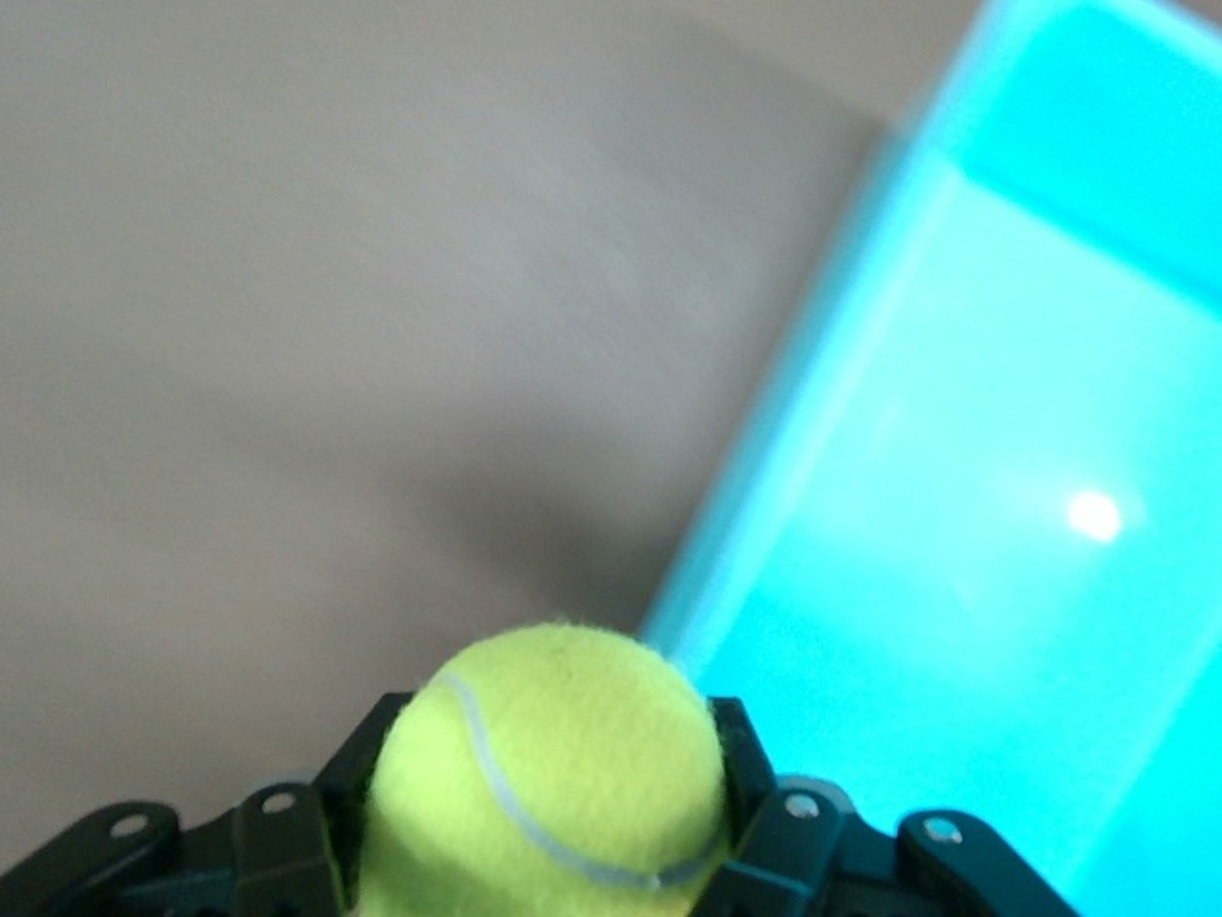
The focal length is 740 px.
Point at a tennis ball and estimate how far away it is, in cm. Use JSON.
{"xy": [548, 782], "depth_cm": 11.4}
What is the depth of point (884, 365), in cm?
29.4
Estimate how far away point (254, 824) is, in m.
0.106
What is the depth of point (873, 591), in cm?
30.5
